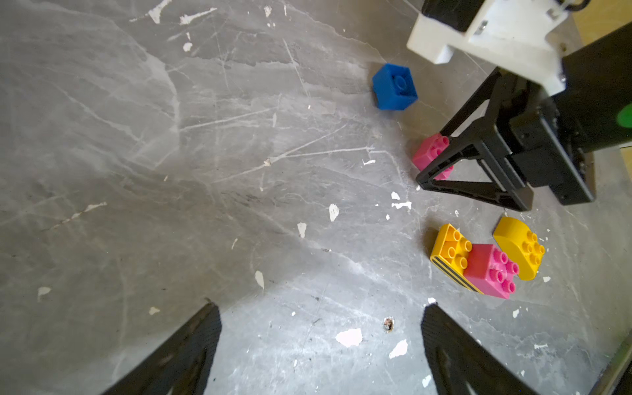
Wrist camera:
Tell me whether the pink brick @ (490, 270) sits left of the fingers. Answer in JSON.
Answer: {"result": false}
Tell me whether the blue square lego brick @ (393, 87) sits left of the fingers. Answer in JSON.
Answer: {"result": false}
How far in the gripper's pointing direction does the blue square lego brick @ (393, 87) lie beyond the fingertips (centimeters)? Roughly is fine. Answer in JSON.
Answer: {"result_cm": 15}
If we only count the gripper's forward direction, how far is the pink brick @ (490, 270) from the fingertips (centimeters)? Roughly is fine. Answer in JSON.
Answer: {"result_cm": 7}
